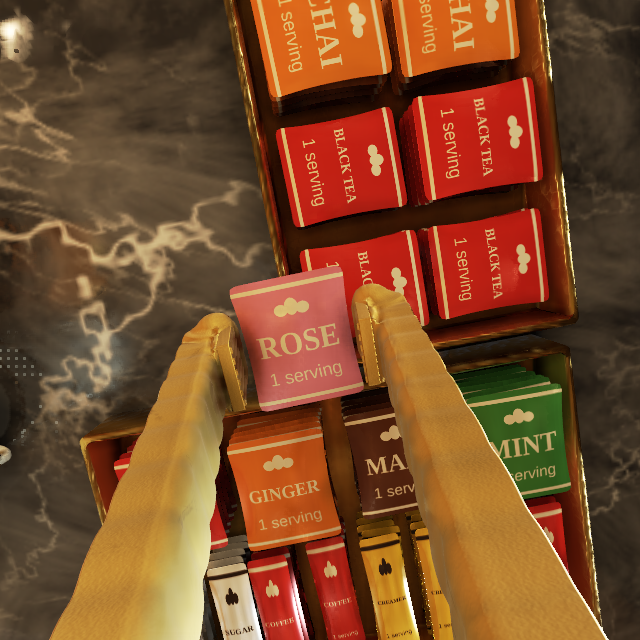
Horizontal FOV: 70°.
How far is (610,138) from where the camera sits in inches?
13.70

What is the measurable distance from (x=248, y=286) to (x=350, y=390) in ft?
0.253

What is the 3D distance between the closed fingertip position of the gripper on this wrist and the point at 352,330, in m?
0.077

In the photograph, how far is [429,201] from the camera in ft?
1.005

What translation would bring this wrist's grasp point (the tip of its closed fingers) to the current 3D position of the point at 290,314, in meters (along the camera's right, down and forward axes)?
(-0.004, -0.013, -0.009)

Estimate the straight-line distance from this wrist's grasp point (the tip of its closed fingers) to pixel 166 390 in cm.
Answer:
8.4

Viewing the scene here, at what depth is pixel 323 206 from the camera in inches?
11.87

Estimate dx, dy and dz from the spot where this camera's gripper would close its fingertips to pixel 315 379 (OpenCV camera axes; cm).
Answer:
(0.8, 2.1, 0.3)

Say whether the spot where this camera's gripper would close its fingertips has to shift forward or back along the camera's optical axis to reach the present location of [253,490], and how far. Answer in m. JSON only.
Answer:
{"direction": "forward", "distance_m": 0.069}

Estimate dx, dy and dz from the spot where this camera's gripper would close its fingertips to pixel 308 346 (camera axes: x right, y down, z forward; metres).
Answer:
(0.005, 0.003, -0.004)

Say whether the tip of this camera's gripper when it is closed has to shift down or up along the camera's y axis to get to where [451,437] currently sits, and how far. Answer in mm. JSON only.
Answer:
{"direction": "down", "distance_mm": 18}

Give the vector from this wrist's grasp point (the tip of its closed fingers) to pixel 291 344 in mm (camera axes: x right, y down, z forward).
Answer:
(-4, 2, -5)

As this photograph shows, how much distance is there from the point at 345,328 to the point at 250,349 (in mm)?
50

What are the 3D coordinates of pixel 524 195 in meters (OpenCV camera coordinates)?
(0.155, -0.095, 0.345)

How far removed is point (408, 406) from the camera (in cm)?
12.7

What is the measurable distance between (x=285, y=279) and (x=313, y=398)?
2.60 inches

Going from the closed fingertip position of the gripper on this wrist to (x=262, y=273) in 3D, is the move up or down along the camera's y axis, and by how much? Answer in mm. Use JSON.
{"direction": "up", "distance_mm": 46}

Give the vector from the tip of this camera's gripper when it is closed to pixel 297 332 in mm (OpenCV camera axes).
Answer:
(0, -4, -6)

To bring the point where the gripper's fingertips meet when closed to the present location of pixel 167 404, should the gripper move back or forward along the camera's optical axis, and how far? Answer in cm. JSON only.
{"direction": "back", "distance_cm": 8.1}

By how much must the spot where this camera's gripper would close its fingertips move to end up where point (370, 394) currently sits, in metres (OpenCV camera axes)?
(0.050, 0.048, 0.123)
